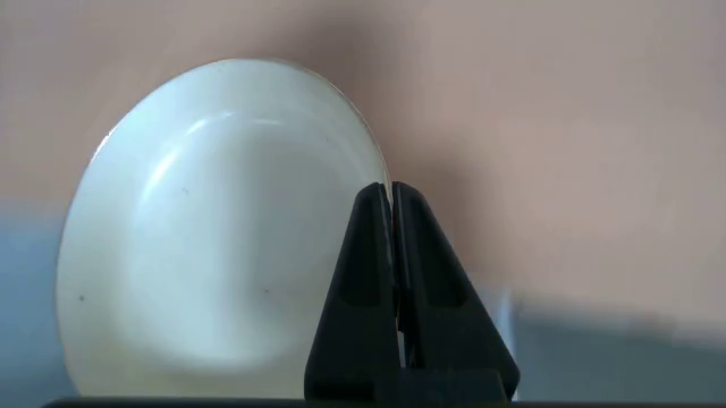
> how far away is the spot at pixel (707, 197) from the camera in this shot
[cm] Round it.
15 centimeters
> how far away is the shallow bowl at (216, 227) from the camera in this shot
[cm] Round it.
16 centimeters
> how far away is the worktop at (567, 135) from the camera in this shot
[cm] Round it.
16 centimeters
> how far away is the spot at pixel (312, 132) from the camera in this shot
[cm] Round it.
15 centimeters
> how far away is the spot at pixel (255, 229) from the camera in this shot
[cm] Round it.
16 centimeters
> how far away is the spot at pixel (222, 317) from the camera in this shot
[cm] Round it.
15 centimeters
